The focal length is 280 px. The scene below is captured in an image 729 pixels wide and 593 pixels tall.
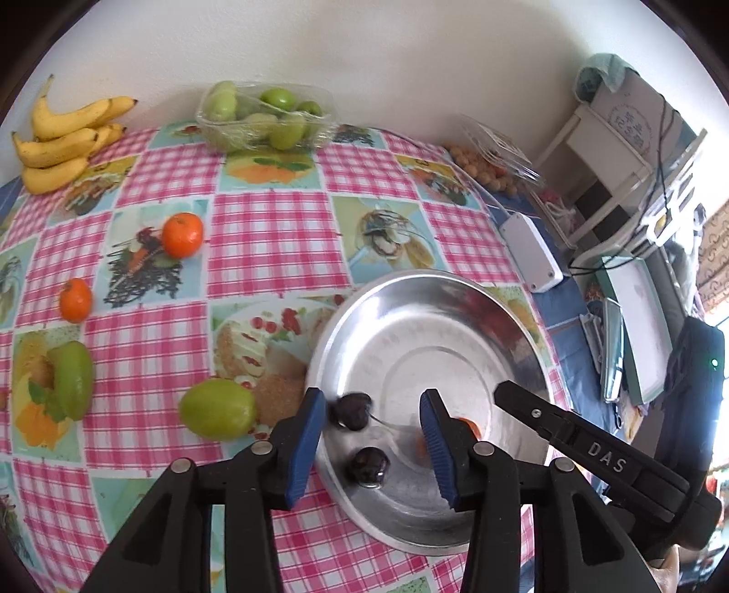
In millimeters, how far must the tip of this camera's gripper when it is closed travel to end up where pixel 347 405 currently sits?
61

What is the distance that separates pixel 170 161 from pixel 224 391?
30.2 centimetres

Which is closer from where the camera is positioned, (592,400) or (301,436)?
(301,436)

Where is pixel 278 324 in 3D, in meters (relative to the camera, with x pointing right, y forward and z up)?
(-0.070, 0.209, -0.002)

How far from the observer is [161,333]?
171 millimetres

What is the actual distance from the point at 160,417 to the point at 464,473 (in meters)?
0.193

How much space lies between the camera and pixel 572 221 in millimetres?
515

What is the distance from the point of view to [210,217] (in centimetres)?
22.6

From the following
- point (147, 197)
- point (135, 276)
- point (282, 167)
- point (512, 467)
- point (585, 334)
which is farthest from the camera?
point (585, 334)

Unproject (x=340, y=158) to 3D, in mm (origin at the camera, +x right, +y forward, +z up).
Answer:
(-40, 332, 221)

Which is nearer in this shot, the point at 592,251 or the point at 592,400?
the point at 592,400

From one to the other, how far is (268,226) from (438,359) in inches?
7.96

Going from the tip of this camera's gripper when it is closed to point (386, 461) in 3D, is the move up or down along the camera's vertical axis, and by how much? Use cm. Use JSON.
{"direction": "down", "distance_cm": 6.0}

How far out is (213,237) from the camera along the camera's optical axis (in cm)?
22.0

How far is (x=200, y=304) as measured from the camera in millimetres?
192

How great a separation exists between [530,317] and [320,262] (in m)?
0.268

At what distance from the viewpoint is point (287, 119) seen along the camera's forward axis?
0.259 meters

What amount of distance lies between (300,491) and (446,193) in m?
0.403

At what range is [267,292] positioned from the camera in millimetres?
216

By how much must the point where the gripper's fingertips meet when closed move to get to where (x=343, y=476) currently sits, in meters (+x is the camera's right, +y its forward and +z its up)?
(-0.016, 0.027, -0.063)

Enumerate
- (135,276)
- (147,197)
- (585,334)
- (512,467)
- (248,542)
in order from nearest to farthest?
1. (248,542)
2. (512,467)
3. (135,276)
4. (147,197)
5. (585,334)

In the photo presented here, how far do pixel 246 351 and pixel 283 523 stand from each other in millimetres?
128

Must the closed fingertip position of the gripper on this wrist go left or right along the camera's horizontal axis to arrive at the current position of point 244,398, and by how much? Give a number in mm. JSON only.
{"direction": "left", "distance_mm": 74}

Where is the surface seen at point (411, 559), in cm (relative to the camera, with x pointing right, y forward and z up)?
(3.3, 15.8, -18.6)

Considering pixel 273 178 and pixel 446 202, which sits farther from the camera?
pixel 446 202

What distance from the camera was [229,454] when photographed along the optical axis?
0.517ft

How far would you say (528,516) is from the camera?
0.199m
